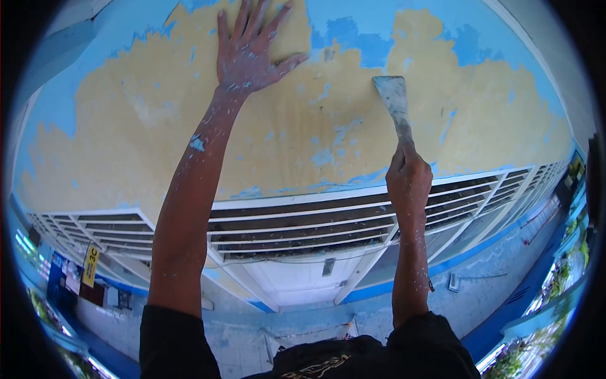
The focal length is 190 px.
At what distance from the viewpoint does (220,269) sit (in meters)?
0.943

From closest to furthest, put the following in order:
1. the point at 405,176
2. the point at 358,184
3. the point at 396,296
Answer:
the point at 405,176
the point at 396,296
the point at 358,184

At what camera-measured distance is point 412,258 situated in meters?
0.281

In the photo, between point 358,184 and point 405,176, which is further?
point 358,184

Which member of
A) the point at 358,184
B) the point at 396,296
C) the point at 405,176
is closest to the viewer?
the point at 405,176

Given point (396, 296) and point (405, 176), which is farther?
point (396, 296)

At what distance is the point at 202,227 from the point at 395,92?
1.299 ft

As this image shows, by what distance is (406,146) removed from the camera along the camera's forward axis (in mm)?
290

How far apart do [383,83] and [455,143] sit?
35.1 cm

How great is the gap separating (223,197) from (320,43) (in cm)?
44.7

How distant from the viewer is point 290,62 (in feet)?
0.885

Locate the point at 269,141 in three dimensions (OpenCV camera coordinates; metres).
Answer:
(-0.075, -0.090, 0.403)

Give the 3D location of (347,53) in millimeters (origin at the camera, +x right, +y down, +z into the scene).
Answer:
(75, -229, 282)

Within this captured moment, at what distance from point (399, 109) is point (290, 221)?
0.514m

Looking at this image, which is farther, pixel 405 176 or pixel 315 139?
pixel 315 139

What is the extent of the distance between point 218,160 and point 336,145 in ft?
0.875

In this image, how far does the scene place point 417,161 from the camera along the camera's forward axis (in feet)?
0.868

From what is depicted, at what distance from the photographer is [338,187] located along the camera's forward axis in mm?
527

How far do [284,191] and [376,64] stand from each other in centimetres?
37.8

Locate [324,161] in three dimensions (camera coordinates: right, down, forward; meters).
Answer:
(0.045, -0.052, 0.457)

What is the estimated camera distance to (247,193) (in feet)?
1.664

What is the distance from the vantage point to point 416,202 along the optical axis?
10.57 inches

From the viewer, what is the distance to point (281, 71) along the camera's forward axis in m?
0.274
